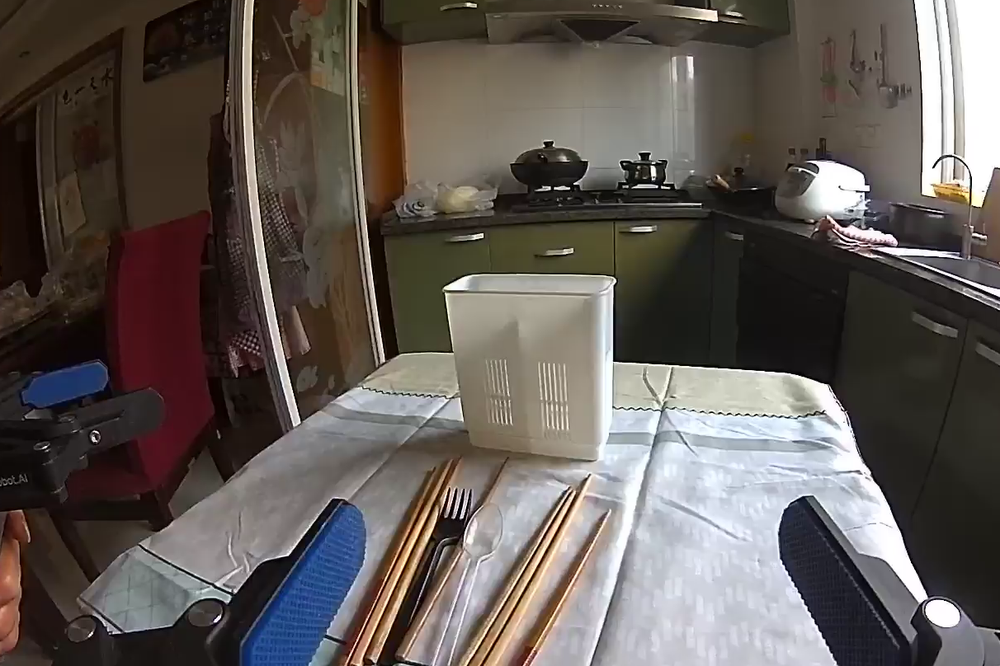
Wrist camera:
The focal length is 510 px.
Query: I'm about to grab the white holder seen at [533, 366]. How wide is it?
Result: approximately 14.3 cm
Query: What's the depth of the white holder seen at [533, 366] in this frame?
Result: approximately 43.1 cm
